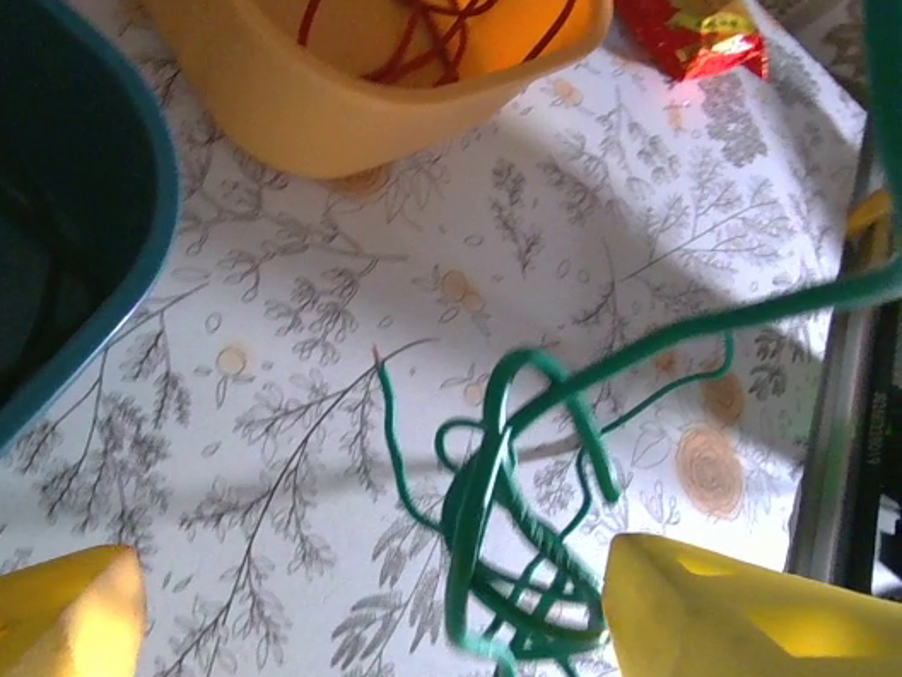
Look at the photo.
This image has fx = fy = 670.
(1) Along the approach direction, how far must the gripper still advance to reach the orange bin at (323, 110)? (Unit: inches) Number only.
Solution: 5.0
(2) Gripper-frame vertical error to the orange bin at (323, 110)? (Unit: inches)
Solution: up: 1.8
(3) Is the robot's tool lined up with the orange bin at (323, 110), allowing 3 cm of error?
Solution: no
